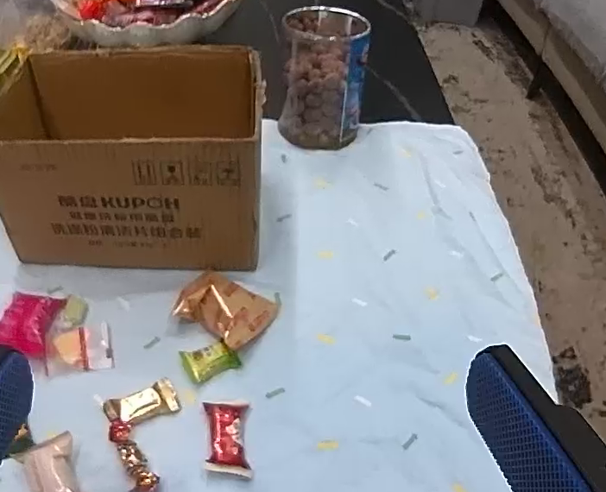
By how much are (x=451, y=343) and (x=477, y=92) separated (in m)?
1.230

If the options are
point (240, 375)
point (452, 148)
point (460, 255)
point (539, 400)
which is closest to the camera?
point (539, 400)

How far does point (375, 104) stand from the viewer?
27.46 inches

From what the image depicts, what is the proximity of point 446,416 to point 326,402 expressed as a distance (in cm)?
9.8

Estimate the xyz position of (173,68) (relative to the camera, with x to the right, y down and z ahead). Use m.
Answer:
(-0.124, -0.170, 0.482)

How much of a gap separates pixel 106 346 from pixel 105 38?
409 millimetres

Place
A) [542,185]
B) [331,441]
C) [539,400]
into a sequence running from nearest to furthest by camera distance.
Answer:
1. [539,400]
2. [331,441]
3. [542,185]

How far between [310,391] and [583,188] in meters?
1.105

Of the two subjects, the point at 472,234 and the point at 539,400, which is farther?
the point at 472,234

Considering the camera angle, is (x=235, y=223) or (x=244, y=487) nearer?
(x=244, y=487)

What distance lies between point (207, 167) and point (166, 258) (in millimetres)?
119

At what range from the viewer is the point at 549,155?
4.270 feet

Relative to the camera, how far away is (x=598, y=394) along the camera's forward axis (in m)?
0.858

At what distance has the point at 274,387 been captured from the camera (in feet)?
1.370

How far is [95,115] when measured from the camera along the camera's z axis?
51.6 cm

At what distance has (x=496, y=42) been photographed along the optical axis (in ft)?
5.645

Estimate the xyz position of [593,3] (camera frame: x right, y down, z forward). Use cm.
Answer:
(71.2, -54.9, 104.0)

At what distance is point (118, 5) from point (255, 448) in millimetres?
591

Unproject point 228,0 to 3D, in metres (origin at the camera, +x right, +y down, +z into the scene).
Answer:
(-0.094, -0.321, 0.641)

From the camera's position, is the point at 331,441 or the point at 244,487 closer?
the point at 244,487

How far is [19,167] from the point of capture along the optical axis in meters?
0.379

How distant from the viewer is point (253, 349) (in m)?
0.439

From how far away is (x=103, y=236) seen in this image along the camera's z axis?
1.462ft
